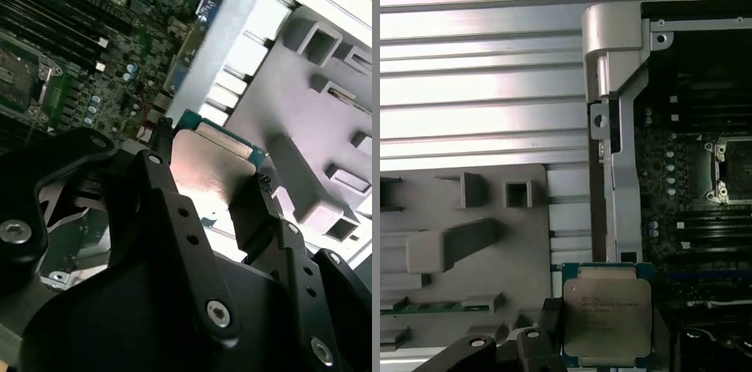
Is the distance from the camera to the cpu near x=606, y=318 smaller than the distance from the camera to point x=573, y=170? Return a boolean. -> True
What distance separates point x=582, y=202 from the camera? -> 363 millimeters.
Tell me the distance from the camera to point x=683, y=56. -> 243 millimeters.
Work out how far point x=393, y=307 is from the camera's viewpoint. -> 346 millimeters.
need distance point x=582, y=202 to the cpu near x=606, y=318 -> 220 millimeters.
